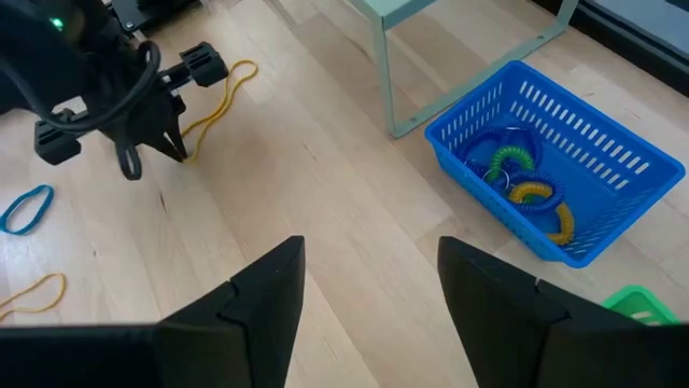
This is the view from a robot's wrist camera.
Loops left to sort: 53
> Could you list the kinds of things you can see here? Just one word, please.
Baskets
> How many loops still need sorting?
53 loops
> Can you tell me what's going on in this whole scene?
A dark gripper looks down on a light wooden surface, with another black robotic device at the upper left touching a yellow loop. A blue basket on the right holds several coloured coils, and part of something bright green shows below it. More loops, one blue and one yellow, lie at the left, and a pale green metal frame stands near the top.
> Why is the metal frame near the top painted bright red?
The metal frame is actually a pale grey-green, not red.
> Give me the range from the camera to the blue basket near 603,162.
From the viewpoint of this photo, the blue basket near 603,162 is 29.1 centimetres away.
